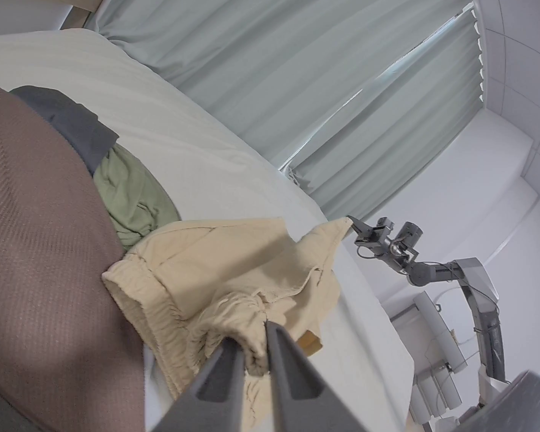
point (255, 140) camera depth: 123 cm.
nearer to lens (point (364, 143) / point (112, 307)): Point (112, 307).
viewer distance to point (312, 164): 150 cm.
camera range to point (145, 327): 11 cm.
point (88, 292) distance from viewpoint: 8 cm.
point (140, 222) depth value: 16 cm.
